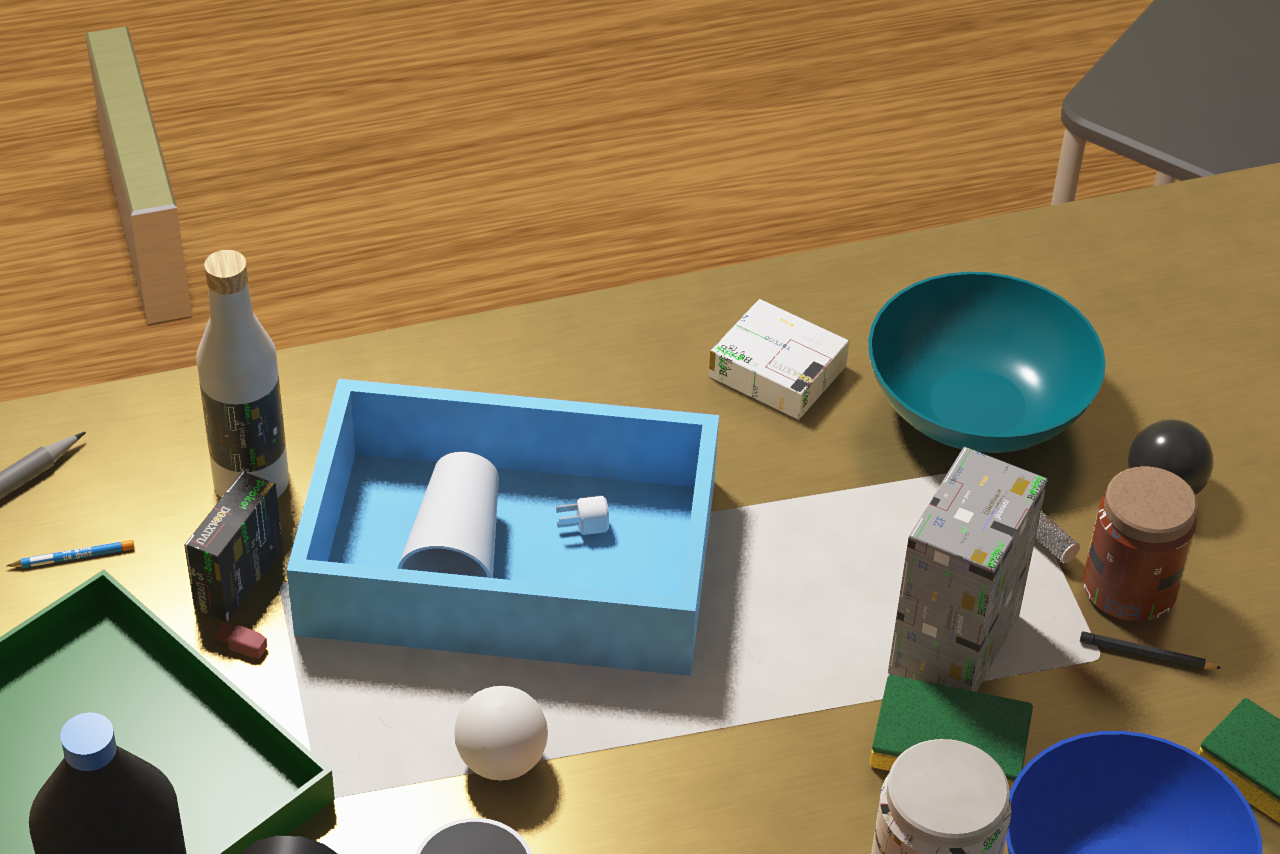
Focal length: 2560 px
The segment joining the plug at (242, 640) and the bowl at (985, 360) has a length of 0.7 meters.
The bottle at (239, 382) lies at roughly 1.9 meters from the camera.
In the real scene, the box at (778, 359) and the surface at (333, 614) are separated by 0.4 meters, point to point.
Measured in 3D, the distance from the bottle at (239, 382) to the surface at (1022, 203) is 2.0 meters.
